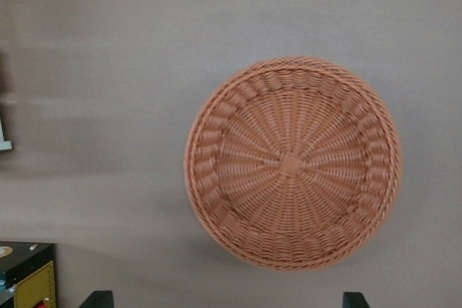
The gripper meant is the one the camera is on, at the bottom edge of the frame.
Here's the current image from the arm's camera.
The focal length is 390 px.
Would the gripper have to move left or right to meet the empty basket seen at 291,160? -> Right
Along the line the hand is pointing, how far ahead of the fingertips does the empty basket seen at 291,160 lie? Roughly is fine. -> 16 inches
